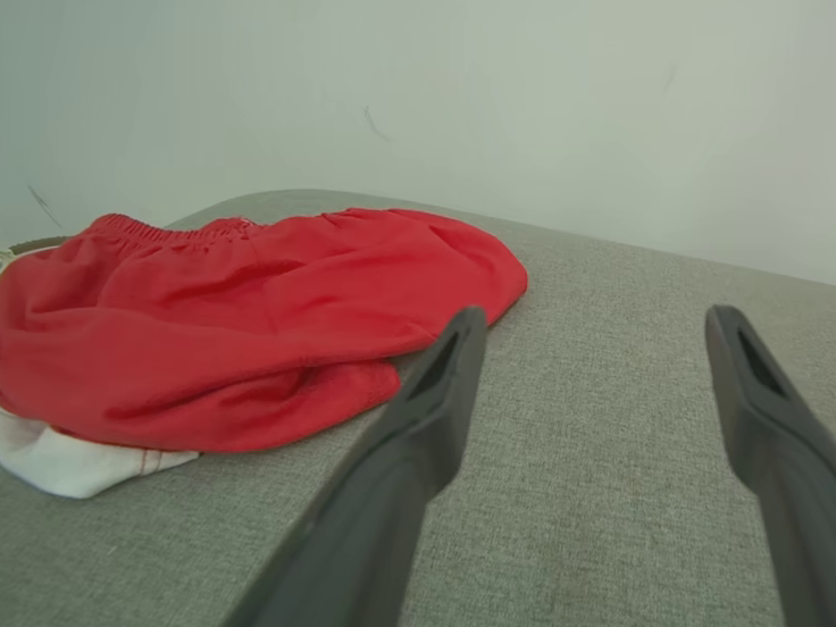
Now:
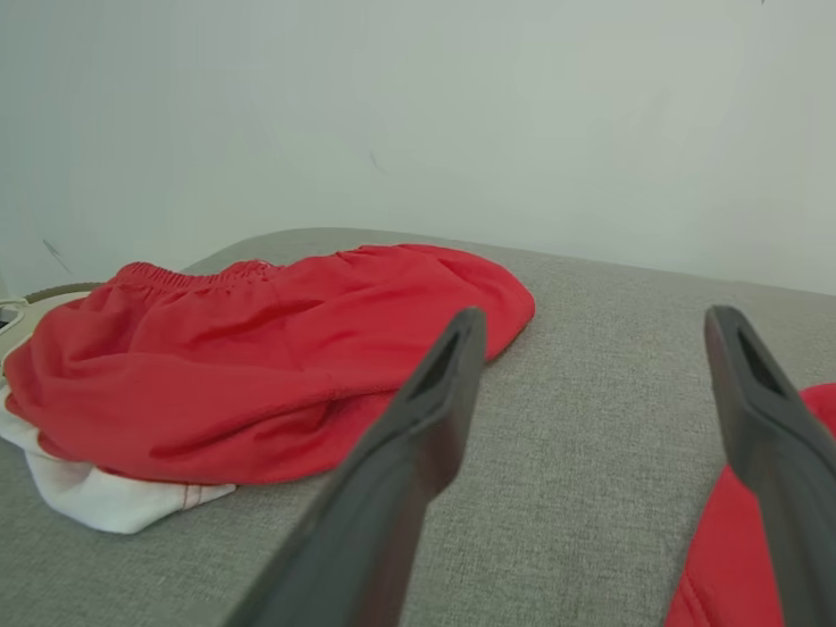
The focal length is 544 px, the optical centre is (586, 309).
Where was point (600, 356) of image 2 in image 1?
[593, 335]
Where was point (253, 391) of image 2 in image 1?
[221, 354]
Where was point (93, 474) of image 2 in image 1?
[46, 433]
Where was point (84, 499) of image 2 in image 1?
[36, 459]
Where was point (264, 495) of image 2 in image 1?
[227, 464]
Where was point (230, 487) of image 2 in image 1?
[192, 455]
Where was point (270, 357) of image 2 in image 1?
[246, 319]
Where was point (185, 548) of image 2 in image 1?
[141, 516]
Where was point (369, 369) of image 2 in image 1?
[347, 337]
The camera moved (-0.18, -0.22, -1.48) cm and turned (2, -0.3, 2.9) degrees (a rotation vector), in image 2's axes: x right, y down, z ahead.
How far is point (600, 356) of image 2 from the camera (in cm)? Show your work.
Match in image 1: (593, 335)
Lens distortion: small
Without the rotation = (593, 335) rotated by (-2, 0.3, -2.9) degrees = (598, 354)
Shift in x = 598 - 600 = -2 px, too small to triangulate
Estimated depth ~ 32.3 cm
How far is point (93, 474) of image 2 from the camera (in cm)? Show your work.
Match in image 1: (46, 433)
Lens distortion: too large to triangulate
Estimated depth ~ 20.1 cm
